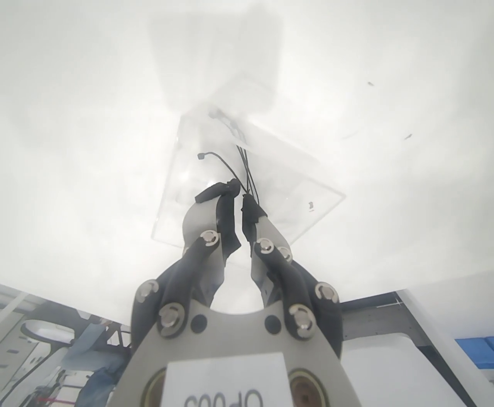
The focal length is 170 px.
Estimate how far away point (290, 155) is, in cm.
12.7
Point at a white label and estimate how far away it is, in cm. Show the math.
Pixel: (251, 380)
Opposite edges: (165, 379), (287, 379)
Span in the image = 287 − 165 = 122 px
Actual span ≈ 3.3 cm
Distance = focal length × actual span / span in the image = 170 × 3.3 / 122 = 4.6 cm
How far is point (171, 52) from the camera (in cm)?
9.5
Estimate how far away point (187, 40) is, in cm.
9.2
